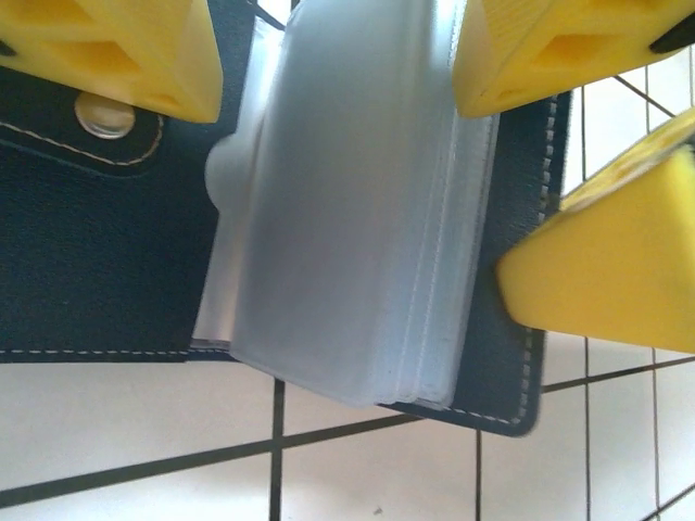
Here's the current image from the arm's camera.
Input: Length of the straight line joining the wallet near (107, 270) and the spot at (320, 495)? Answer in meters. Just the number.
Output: 0.099
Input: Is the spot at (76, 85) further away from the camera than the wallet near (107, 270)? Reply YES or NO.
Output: NO
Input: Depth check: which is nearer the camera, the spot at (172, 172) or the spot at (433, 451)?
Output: spot at (172, 172)
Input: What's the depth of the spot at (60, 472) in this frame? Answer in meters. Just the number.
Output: 0.101
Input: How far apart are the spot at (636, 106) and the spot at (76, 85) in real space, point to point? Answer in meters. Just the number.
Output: 0.362
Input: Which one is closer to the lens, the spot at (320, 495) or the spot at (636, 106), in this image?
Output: spot at (320, 495)
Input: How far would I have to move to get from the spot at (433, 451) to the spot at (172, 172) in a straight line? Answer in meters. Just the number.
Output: 0.144
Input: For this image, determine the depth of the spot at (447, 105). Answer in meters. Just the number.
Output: 0.092
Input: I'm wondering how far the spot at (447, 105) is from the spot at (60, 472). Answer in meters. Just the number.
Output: 0.123
